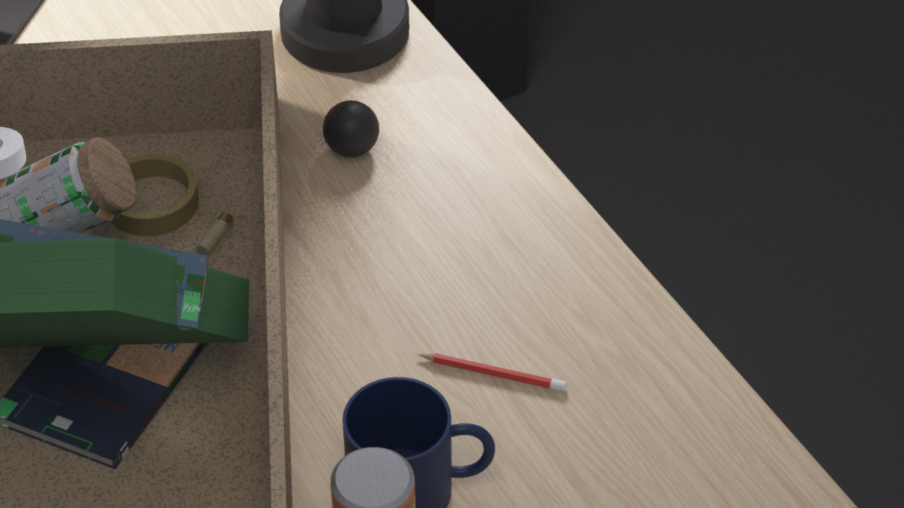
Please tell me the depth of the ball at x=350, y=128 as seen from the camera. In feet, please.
6.3 feet.
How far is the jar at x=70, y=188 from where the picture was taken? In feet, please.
5.8 feet.
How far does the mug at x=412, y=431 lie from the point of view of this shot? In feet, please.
5.5 feet.
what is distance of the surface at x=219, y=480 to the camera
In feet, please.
5.5 feet.
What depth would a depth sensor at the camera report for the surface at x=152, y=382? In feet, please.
5.7 feet.
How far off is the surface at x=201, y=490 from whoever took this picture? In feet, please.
5.5 feet.
